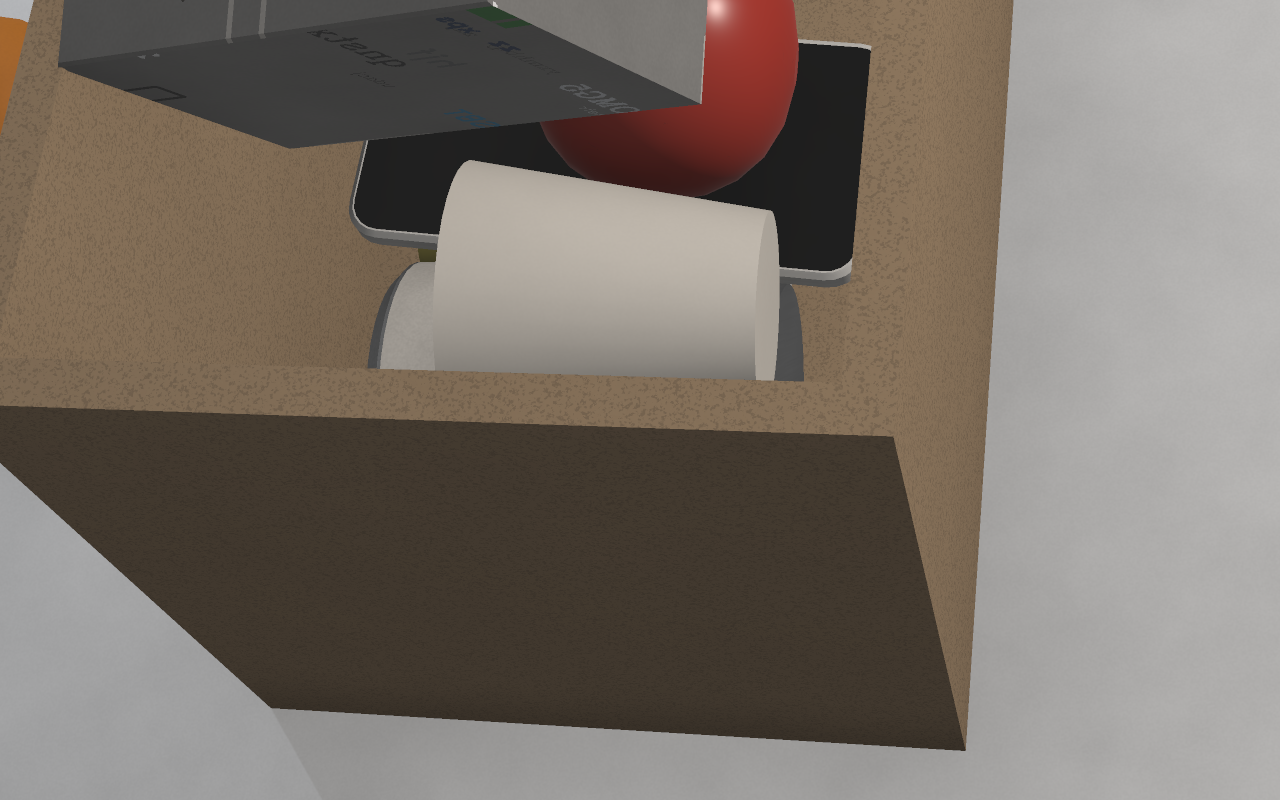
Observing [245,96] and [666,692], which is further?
[666,692]

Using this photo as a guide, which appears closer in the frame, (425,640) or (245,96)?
(245,96)

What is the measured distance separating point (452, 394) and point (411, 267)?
7.83 inches

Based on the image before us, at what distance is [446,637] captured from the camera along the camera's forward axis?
62.0 centimetres

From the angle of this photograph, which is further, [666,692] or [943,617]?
[666,692]

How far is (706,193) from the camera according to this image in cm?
63.0

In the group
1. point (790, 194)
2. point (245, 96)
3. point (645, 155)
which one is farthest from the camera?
point (790, 194)

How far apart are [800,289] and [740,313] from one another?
0.485 feet

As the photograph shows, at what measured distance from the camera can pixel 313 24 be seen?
0.495 meters

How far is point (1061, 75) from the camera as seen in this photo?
741 mm

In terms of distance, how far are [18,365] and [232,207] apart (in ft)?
0.450

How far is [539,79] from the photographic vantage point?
52.2 centimetres

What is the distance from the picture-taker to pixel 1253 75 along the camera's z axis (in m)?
0.729

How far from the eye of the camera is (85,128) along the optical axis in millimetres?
548

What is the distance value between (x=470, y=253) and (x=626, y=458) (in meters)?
0.109

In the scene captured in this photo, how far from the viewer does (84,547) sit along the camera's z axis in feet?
2.418

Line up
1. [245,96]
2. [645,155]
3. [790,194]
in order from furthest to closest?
1. [790,194]
2. [645,155]
3. [245,96]

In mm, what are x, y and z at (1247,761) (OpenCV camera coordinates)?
(161, 96, 647)

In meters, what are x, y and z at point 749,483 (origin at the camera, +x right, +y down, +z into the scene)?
(0.022, 0.017, 0.496)

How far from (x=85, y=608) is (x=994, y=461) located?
273 mm

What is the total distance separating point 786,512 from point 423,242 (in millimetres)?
197

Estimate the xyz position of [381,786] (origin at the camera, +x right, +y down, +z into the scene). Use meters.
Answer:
(-0.073, 0.109, 0.689)

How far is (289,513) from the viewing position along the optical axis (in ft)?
1.790
